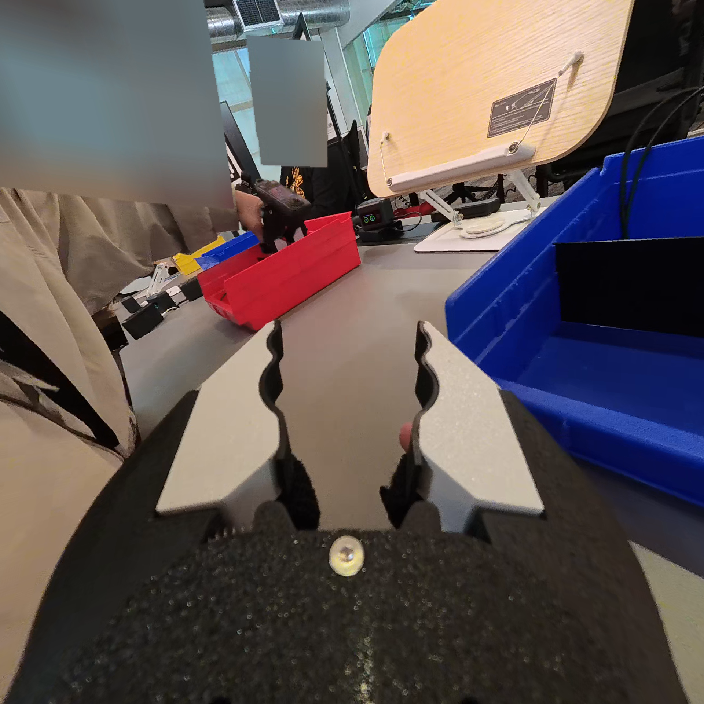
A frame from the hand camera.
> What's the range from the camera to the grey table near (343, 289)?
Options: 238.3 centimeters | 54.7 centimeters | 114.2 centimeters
54.7 centimeters
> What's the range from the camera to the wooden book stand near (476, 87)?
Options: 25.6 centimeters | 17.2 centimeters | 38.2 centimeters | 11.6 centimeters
38.2 centimeters
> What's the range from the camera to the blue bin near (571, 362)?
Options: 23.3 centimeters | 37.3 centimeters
23.3 centimeters
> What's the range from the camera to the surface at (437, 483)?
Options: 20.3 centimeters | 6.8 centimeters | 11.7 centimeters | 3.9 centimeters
6.8 centimeters
